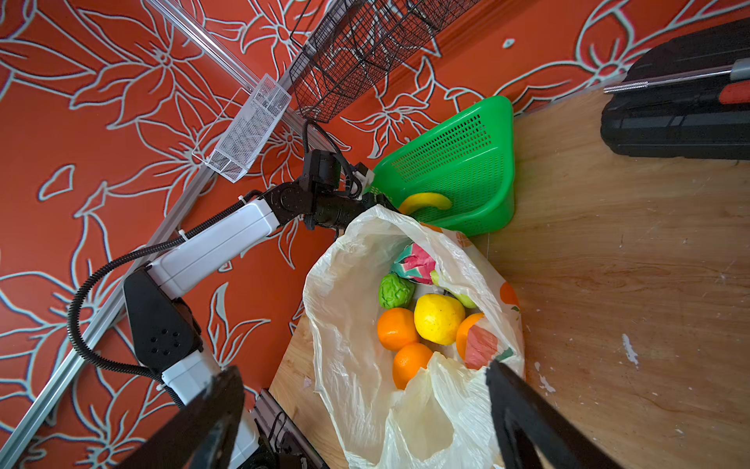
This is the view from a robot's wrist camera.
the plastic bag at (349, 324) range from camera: 0.44 m
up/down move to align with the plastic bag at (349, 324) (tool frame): 0.25 m down
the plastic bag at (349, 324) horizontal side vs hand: Left
